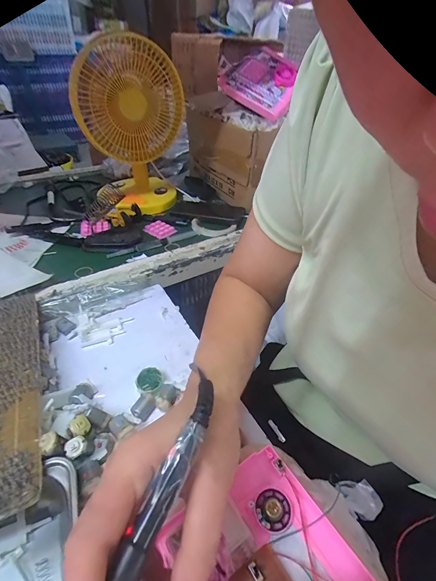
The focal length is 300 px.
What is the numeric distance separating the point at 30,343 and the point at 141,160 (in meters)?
0.460

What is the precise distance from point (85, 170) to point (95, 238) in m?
0.464

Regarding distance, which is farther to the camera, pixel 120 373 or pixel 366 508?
pixel 120 373

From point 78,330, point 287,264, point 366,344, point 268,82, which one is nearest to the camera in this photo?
point 366,344

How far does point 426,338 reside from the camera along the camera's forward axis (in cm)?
20.5

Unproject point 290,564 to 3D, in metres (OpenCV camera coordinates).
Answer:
(0.053, 0.201, 0.222)

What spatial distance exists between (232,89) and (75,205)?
0.439m

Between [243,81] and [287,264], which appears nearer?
[287,264]

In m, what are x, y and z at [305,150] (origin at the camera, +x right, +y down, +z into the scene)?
(0.073, -0.117, 0.252)

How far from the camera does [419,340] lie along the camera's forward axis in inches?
8.22

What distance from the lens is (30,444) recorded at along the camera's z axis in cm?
27.0

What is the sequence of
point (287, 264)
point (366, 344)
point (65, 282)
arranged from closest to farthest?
1. point (366, 344)
2. point (287, 264)
3. point (65, 282)

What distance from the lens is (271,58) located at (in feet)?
2.117

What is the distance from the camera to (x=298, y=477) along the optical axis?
26.4 cm

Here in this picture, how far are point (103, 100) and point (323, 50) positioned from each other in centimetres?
49.2

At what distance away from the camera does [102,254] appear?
577 mm

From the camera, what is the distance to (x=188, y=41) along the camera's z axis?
65.01 inches

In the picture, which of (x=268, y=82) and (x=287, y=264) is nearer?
(x=287, y=264)

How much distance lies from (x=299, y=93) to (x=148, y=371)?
0.327 m

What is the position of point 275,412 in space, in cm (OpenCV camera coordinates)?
(8.0, 17.0, 42.2)

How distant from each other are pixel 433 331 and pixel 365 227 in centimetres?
8.3

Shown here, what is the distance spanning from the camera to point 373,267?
219 mm

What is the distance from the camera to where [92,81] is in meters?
0.556
